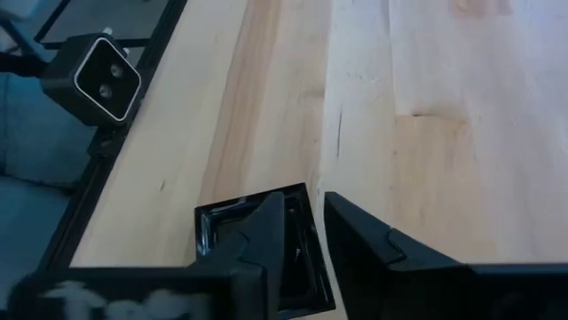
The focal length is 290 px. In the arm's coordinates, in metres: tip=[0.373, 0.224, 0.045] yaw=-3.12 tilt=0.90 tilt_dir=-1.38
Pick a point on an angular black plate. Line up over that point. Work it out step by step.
Angular black plate: pixel (306, 296)
Where the gripper would land: (320, 236)
Error right in the picture ~ -0.008 m
Error up in the picture ~ -0.027 m
Picture right, in the arm's axes = (cos(yaw), sin(yaw)) = (cos(-3.12), sin(-3.12)) = (-1.000, -0.022)
Picture up, in the arm's axes = (-sin(yaw), cos(yaw)) = (0.022, -1.000)
Move = error right * picture right + error up * picture up = -0.008 * (-1.000, -0.022) + (-0.027) * (0.022, -1.000) = (0.007, 0.027) m
Target = tip + move = (0.373, 0.224) + (0.007, 0.027) = (0.380, 0.251) m
Distance to move = sqrt(0.007**2 + 0.027**2) = 0.028 m
Lined up before the move (within 0.02 m)? 0.028 >= 0.02, so no
